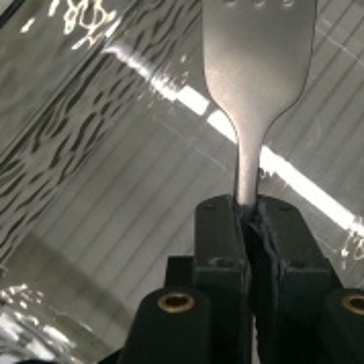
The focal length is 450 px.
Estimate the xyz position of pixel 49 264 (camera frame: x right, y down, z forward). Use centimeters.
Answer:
(-6.5, 4.1, 22.0)

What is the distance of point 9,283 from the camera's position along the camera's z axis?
219 mm

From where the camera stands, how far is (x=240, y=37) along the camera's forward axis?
0.347 feet

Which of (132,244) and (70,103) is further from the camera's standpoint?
(132,244)

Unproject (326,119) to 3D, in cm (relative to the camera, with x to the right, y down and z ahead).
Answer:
(7.5, -3.2, 22.9)

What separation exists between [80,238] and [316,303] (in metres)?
0.166

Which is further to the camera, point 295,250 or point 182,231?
point 182,231

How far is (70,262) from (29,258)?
0.066 feet

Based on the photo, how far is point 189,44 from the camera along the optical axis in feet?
0.766

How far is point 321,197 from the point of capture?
0.733 feet

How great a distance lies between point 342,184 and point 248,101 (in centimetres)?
13.7

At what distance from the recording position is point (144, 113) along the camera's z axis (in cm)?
22.9

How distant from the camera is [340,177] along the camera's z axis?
0.737ft

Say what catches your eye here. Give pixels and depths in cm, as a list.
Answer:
- fork [258, 35]: 10.6 cm

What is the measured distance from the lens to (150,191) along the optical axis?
22.4 centimetres

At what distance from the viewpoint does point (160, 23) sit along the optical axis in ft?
0.660

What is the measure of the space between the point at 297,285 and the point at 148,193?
15.6 centimetres

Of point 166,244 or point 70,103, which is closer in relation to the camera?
point 70,103
